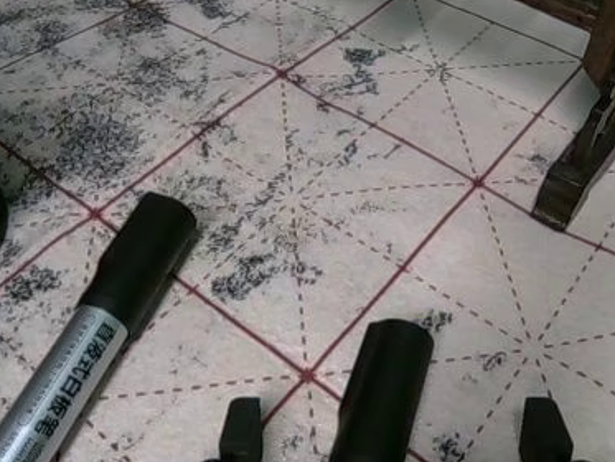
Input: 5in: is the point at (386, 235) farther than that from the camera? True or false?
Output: True.
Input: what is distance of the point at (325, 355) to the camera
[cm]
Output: 19.8cm.
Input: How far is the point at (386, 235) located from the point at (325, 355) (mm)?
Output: 51mm.
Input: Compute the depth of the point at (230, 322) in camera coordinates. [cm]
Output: 20.7cm.
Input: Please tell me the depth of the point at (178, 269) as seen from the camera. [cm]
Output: 22.1cm.
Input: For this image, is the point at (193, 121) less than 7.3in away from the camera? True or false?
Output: False.
